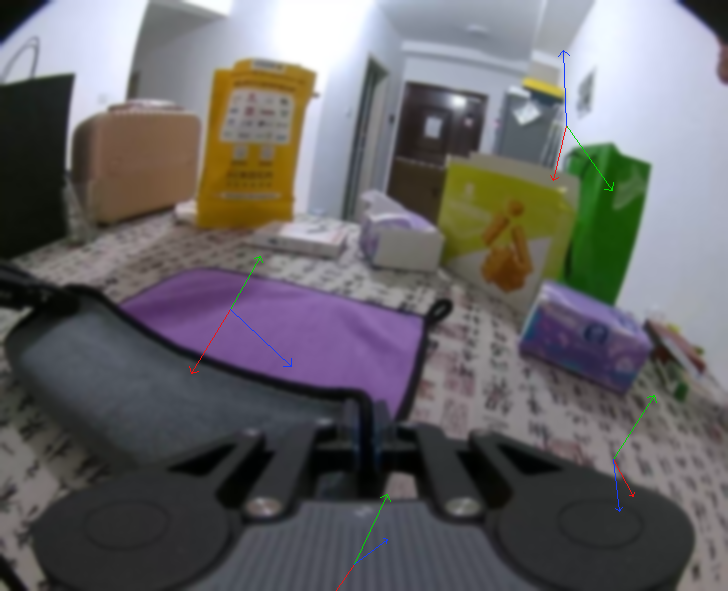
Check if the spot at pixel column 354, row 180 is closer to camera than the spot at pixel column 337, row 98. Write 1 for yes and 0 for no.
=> 0
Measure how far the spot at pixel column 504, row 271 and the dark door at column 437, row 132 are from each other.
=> Approximately 15.1 feet
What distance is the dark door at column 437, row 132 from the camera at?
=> Approximately 13.4 feet
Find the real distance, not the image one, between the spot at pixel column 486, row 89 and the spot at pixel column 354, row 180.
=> Approximately 7.7 feet
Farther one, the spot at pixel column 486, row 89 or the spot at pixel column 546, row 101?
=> The spot at pixel column 486, row 89
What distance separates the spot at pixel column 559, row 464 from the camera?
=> Approximately 0.2 feet
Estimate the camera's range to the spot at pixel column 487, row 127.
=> Approximately 12.5 feet
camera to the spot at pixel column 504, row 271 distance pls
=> Approximately 1.4 feet
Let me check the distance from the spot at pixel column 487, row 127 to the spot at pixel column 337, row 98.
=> Approximately 7.7 feet
